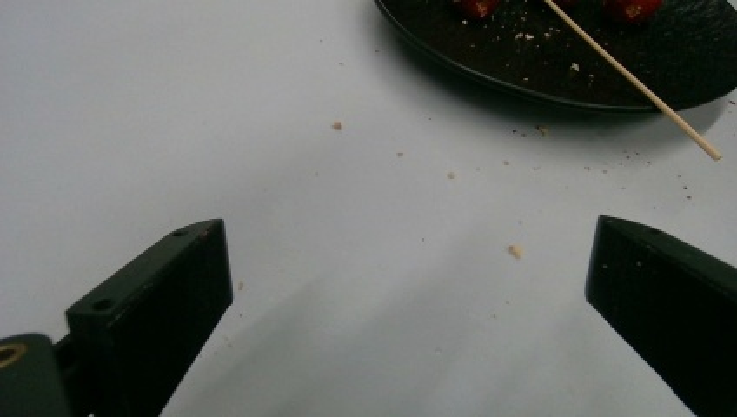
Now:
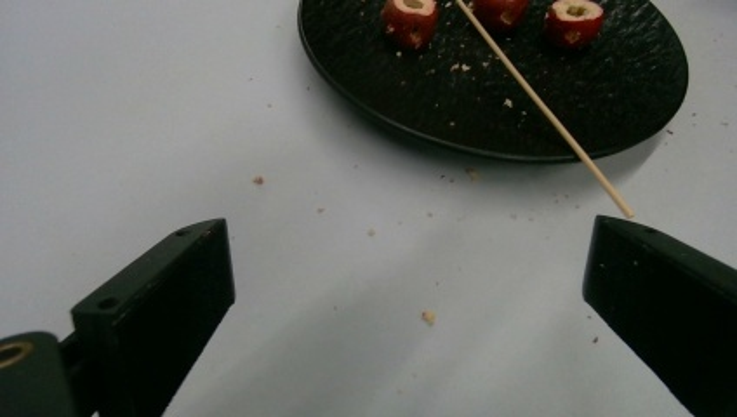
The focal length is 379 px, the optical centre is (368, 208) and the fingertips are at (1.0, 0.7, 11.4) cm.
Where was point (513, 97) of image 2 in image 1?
[579, 62]
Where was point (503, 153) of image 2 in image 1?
[582, 102]
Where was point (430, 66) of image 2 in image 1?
[495, 35]
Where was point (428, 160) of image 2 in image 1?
[499, 116]
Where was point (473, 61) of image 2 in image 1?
[535, 32]
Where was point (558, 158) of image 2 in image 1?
[636, 109]
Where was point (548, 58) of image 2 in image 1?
[607, 32]
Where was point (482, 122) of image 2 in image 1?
[553, 80]
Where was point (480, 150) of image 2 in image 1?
[560, 98]
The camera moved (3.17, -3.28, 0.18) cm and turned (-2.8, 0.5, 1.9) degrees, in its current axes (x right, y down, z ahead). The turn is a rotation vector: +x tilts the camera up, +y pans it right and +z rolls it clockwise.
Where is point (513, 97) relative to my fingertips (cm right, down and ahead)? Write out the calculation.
Match in image 1: (579, 62)
Lens distortion: small
Without the rotation = (579, 62) rotated by (2.8, -0.5, -1.9) degrees = (574, 34)
Disparity in y = 34 − 97 = -63 px
Pixels from centre = 34 − 208 = -174 px
Depth = (focal length × move down − pixels from centre × move ahead) / disparity = (379 × (-3.28) − (-174) × 0.18) / (-63) = (-1243.12 − (-31.32)) / (-63) = -1211.8 / (-63) = 19.2 cm
Right of the camera = (x − centre x) × depth / focal length = (513 − 368) × 19.2 / 379 = 7.3 cm
Down from the camera = (y − centre y) × depth / focal length = (97 − 208) × 19.2 / 379 = -5.6 cm
From the fingertips = (right, down, depth) − fingertips = (7.3, -5.6, 19.2) − (1.0, 0.7, 11.4) = (6.3, -6.3, 7.8) cm
Would the fingertips close on that exact spot? no
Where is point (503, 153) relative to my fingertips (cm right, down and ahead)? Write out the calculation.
Match in image 1: (582, 102)
Lens distortion: small
Without the rotation = (582, 102) rotated by (2.8, -0.5, -1.9) degrees = (577, 75)
Disparity in y = 75 − 153 = -78 px
Pixels from centre = 75 − 208 = -133 px
Depth = (focal length × move down − pixels from centre × move ahead) / disparity = (379 × (-3.28) − (-133) × 0.18) / (-78) = (-1243.12 − (-23.94)) / (-78) = -1219.18 / (-78) = 15.6 cm
Right of the camera = (x − centre x) × depth / focal length = (503 − 368) × 15.6 / 379 = 5.6 cm
Down from the camera = (y − centre y) × depth / focal length = (153 − 208) × 15.6 / 379 = -2.3 cm
From the fingertips = (right, down, depth) − fingertips = (5.6, -2.3, 15.6) − (1.0, 0.7, 11.4) = (4.6, -3.0, 4.2) cm
Would the fingertips close on that exact spot? no
